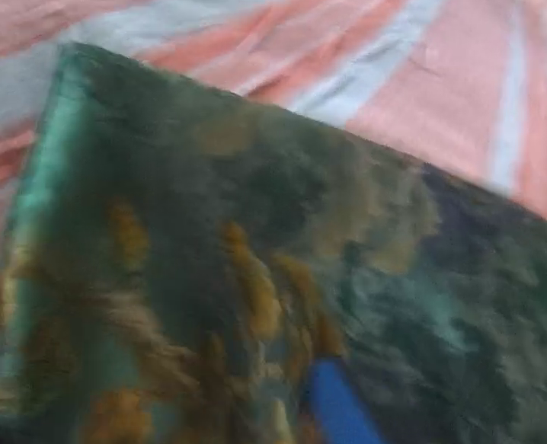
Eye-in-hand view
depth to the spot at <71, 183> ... 0.12 m
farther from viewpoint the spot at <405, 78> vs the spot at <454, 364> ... The spot at <405, 78>
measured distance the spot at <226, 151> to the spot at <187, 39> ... 0.08 m
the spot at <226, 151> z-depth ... 0.16 m
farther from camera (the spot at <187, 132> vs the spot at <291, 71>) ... The spot at <291, 71>
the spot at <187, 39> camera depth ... 0.20 m
